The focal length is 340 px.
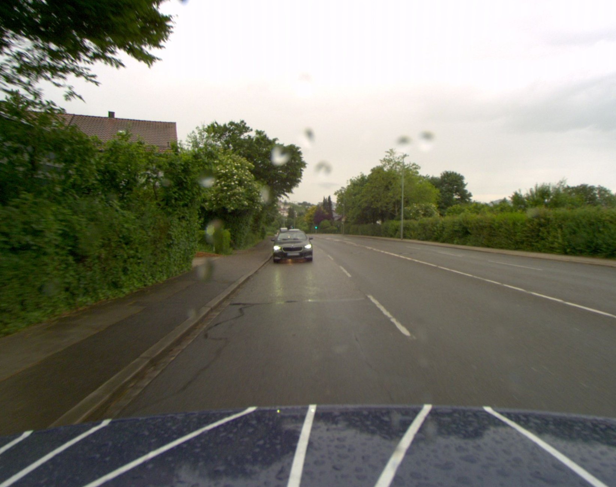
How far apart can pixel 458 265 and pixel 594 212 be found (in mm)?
9101

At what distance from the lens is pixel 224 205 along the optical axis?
19346mm

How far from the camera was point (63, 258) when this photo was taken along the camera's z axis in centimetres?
581

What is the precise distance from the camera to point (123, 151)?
8947 millimetres

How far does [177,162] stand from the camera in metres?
9.45

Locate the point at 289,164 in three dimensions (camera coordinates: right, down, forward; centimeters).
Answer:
(-170, -721, 3085)

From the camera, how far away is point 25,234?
511 cm

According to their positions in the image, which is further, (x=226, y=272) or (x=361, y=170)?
(x=361, y=170)

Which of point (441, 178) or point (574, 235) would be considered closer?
point (574, 235)

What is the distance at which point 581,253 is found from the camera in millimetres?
16398

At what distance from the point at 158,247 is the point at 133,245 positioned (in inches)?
47.8

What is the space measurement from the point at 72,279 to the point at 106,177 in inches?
157

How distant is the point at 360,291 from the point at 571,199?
87.6ft

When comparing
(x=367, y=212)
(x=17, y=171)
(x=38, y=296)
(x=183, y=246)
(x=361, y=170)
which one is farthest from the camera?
(x=361, y=170)

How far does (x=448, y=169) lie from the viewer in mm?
71998

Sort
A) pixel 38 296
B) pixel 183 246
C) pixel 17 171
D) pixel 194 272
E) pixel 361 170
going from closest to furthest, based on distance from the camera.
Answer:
1. pixel 38 296
2. pixel 17 171
3. pixel 183 246
4. pixel 194 272
5. pixel 361 170

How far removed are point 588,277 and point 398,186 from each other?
4007 cm

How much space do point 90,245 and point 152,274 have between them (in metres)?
2.40

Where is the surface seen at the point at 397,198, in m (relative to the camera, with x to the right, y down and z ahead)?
(13.78, -6.96, 52.29)

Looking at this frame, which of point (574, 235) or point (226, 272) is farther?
point (574, 235)

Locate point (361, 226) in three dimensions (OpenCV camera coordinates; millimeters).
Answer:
(10431, -3376, 66309)

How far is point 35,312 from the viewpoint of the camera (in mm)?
5121

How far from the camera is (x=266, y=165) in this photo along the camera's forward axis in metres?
25.3
